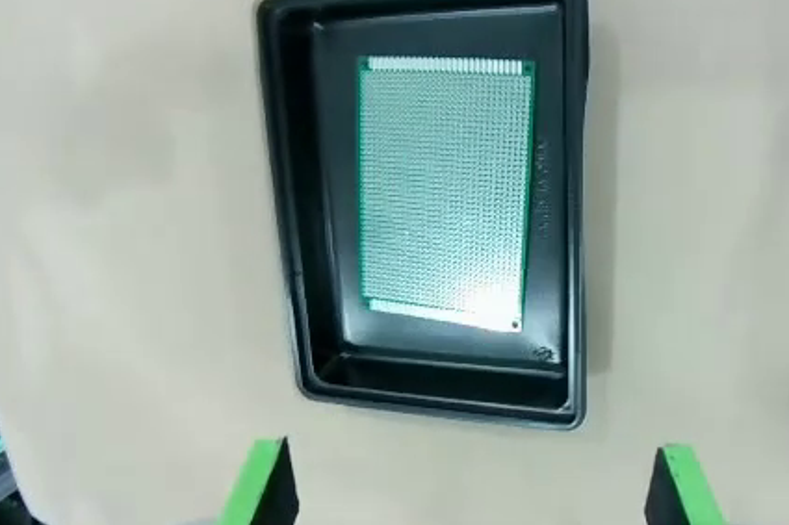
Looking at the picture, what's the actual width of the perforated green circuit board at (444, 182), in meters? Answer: A gripper closing on the perforated green circuit board at (444, 182) needs an opening of about 0.078 m.
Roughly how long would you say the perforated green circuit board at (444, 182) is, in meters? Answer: The length of the perforated green circuit board at (444, 182) is about 0.120 m.
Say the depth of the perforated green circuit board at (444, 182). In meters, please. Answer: The estimated depth of the perforated green circuit board at (444, 182) from the camera is 0.292 m.
